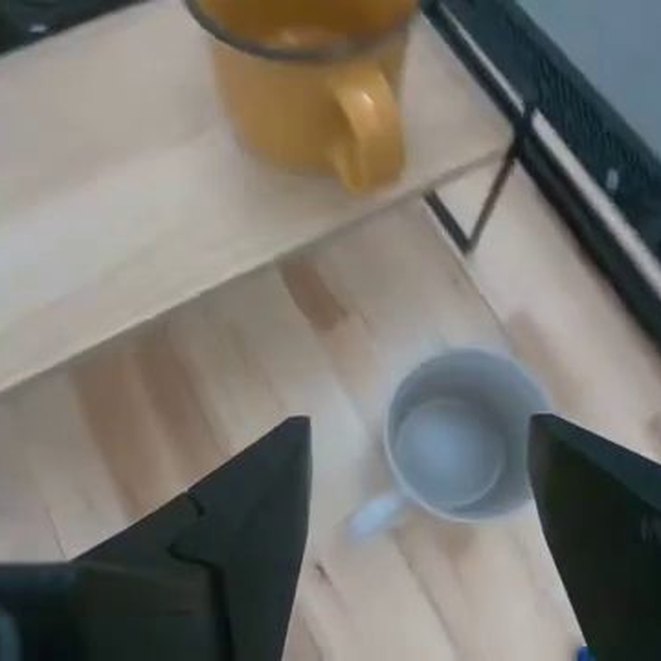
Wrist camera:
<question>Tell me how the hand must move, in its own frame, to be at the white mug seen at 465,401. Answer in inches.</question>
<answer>right 2.5in, then down 5.5in, then forward 11.2in</answer>
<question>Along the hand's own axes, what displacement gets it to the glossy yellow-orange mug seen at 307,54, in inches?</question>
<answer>left 1.3in, then up 3.0in, then forward 6.5in</answer>
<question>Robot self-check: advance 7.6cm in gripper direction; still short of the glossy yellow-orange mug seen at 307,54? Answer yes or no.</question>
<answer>yes</answer>
